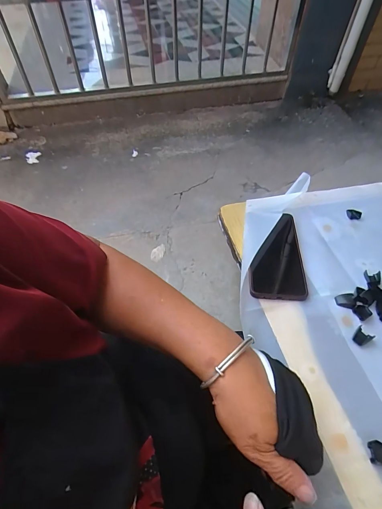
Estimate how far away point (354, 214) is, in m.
0.512
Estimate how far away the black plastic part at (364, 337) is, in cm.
36.3
